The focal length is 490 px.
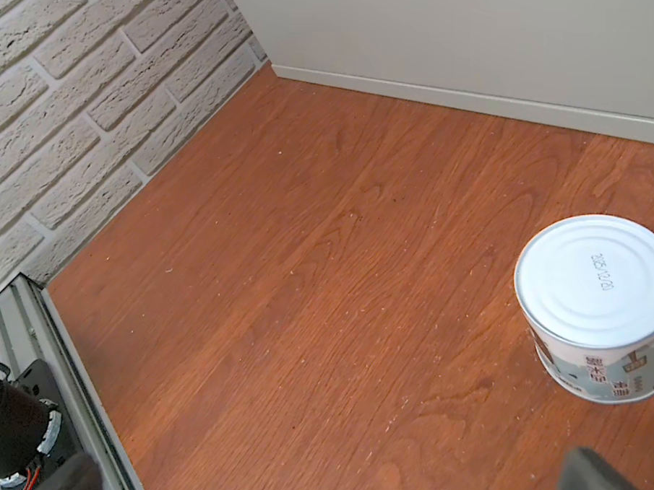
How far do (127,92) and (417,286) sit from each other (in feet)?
1.811

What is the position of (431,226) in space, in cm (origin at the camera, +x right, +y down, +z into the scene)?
(8.6, -1.6, 40.4)

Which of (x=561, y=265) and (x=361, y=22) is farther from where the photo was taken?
(x=361, y=22)

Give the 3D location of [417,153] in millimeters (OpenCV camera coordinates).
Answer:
(86, -84, 463)

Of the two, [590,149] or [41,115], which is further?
[41,115]

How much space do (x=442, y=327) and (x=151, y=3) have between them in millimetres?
616

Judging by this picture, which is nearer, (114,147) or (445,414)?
(445,414)

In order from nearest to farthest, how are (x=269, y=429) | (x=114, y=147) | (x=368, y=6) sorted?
(x=269, y=429) < (x=368, y=6) < (x=114, y=147)

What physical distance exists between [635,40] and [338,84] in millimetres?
355

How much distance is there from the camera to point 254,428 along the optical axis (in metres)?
0.375

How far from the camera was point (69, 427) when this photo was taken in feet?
1.505

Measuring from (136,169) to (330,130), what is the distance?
14.33 inches

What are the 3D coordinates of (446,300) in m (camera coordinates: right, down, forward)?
(0.087, 0.036, 0.358)

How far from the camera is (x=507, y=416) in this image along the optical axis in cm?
29.6

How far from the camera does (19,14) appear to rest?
59.6cm

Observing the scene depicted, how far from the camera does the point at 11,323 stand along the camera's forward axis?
63.3 centimetres

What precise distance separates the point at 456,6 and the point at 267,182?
270mm

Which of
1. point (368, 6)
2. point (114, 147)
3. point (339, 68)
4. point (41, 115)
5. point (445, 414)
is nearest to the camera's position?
point (445, 414)

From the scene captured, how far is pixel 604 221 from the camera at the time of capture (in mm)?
265

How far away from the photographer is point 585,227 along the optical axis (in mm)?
269

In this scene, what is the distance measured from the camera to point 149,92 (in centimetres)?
73.0

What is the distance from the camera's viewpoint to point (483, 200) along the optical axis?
392mm

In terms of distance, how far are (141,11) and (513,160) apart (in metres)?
0.568
